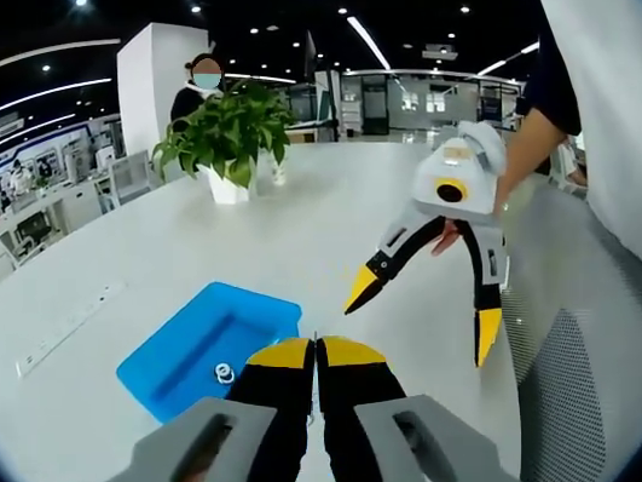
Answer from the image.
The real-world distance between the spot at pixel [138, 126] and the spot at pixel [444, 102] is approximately 231 inches.
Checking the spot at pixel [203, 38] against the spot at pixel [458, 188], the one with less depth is the spot at pixel [458, 188].
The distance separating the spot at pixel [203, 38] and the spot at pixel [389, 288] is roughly 164 inches.
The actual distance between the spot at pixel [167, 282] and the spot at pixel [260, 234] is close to 8 inches.
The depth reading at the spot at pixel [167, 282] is 15 inches.
